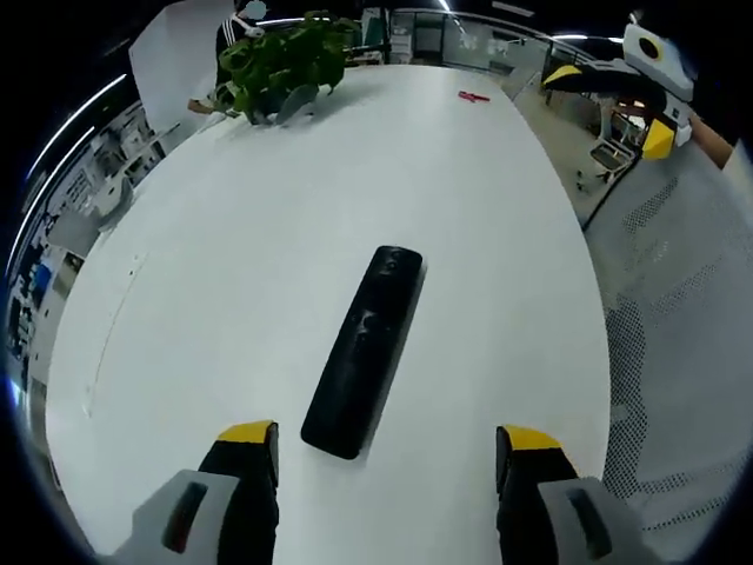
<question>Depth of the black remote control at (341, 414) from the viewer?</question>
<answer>approx. 133 millimetres</answer>
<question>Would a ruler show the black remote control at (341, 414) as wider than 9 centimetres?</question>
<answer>nope</answer>
